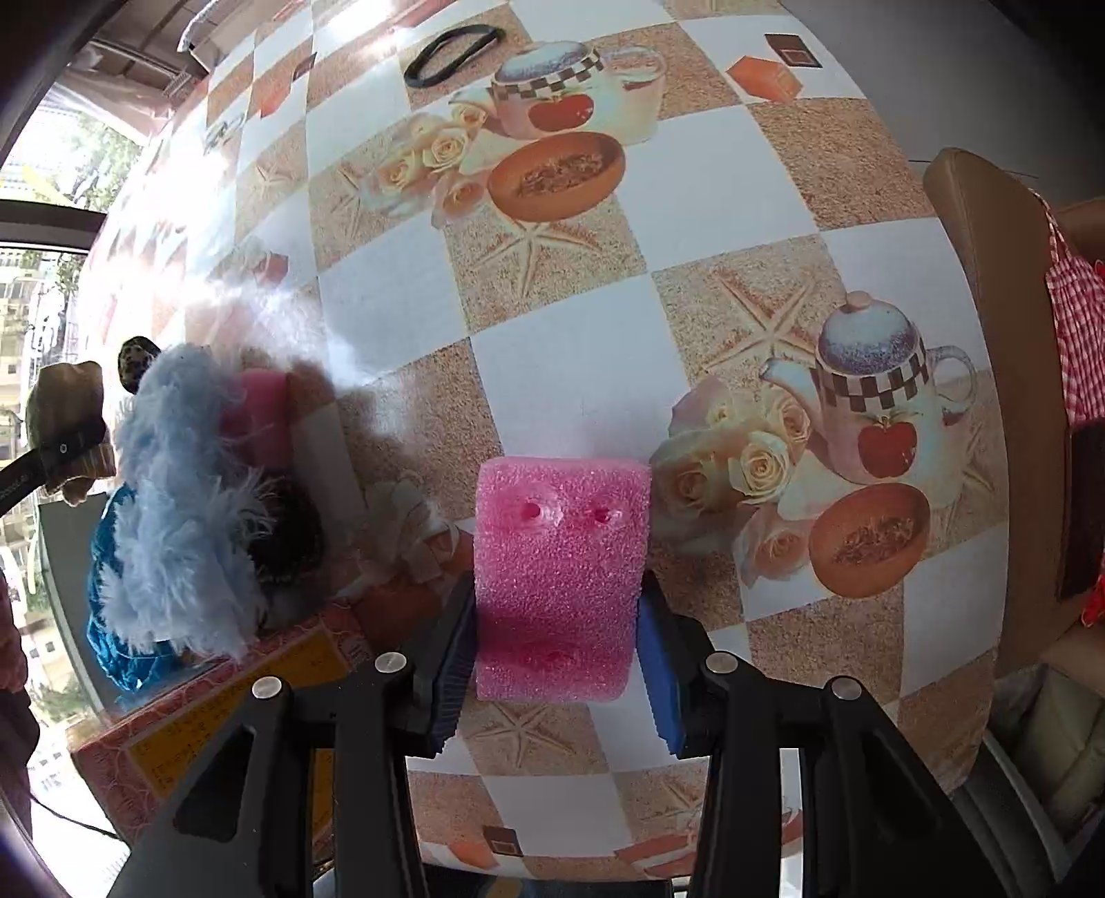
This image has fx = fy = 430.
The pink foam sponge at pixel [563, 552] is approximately 4.2 cm in width.
